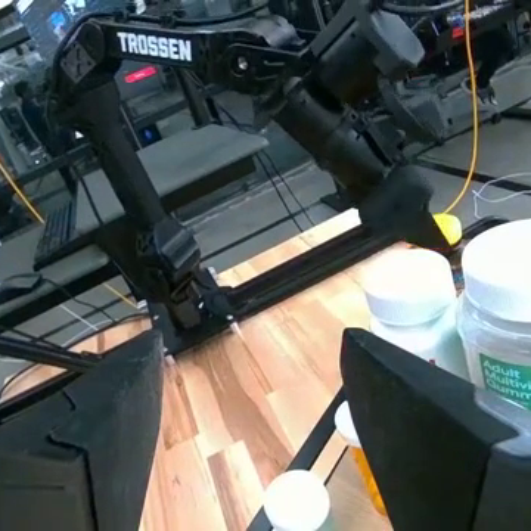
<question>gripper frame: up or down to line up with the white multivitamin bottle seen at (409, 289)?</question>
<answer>down</answer>
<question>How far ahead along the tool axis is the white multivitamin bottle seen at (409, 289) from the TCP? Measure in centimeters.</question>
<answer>12</answer>
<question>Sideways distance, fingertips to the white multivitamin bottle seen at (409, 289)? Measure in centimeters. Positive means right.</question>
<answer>+8</answer>
